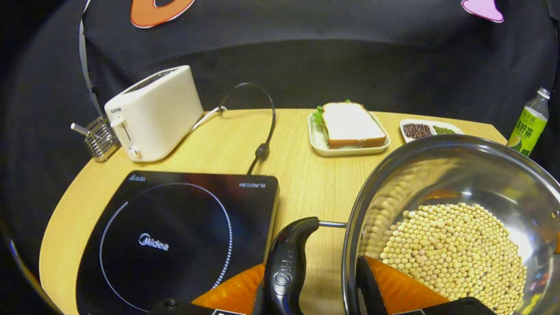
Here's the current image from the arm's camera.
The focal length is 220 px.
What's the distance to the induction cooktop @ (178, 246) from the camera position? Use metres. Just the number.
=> 0.191
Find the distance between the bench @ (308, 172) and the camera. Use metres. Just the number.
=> 0.327
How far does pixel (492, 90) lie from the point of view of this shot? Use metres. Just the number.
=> 0.386
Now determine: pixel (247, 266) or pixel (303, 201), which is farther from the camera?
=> pixel (303, 201)
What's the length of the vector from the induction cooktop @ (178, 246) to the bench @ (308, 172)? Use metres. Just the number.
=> 0.217
